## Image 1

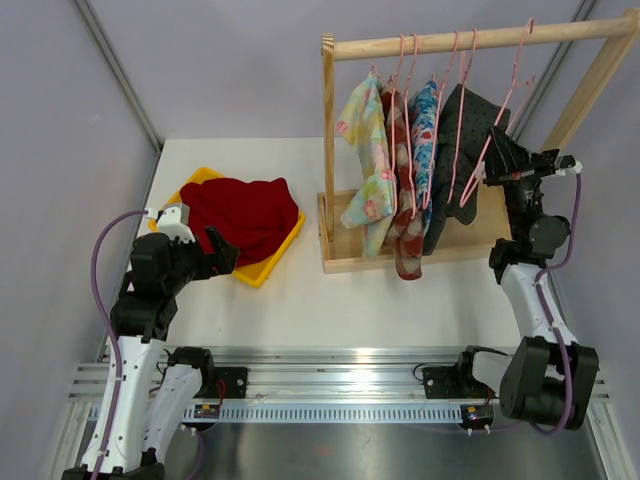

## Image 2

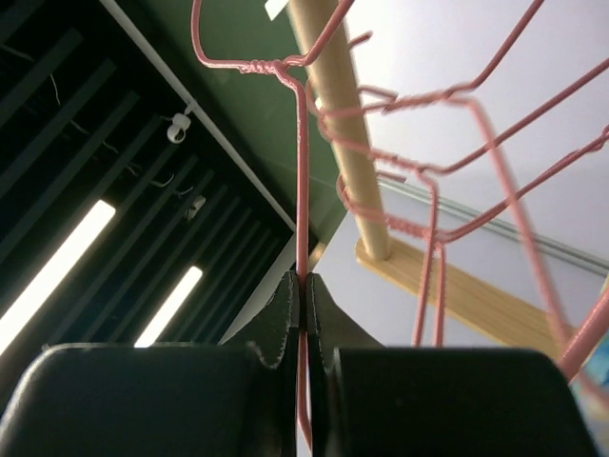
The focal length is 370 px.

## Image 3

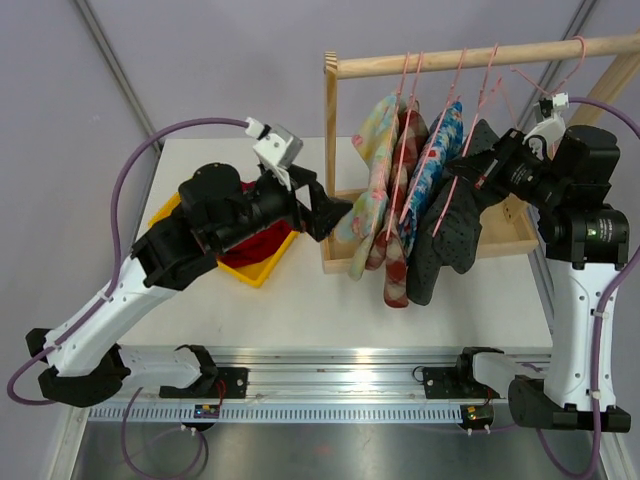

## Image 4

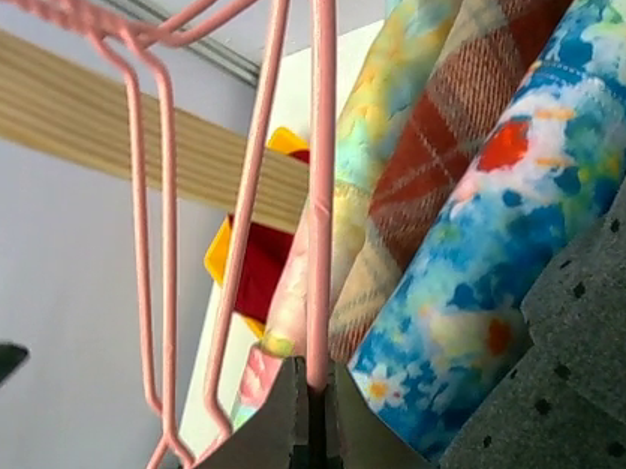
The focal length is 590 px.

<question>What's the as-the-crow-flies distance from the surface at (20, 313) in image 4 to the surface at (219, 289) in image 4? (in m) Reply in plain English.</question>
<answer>~0.31 m</answer>
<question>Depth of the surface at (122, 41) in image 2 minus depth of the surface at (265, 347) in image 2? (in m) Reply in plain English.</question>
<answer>by 1.41 m</answer>
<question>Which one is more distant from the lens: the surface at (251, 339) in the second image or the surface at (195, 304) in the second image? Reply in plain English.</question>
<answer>Farther: the surface at (195, 304) in the second image</answer>
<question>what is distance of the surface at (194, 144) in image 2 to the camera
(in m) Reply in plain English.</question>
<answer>It's 2.20 m away.</answer>
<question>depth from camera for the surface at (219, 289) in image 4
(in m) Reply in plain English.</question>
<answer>Close to 1.00 m.</answer>
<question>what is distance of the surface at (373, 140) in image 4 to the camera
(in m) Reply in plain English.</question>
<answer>0.27 m from the camera.</answer>
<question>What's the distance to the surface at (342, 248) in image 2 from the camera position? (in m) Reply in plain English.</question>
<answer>1.12 m from the camera.</answer>
